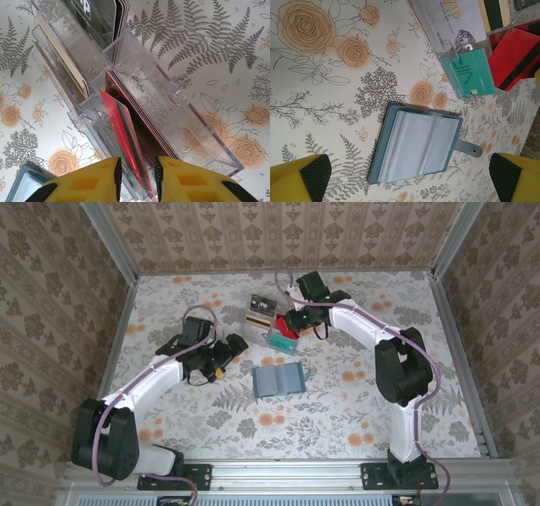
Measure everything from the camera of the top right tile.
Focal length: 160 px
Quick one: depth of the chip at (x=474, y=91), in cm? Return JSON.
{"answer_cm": 25.3}
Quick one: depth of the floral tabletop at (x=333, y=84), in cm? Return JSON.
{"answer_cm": 15.3}
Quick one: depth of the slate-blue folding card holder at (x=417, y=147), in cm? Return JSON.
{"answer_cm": 22.7}
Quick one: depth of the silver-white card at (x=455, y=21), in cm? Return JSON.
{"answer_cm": 17.7}
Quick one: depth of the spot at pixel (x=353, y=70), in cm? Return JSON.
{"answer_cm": 16.1}
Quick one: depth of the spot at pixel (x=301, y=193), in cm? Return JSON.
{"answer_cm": 7.1}
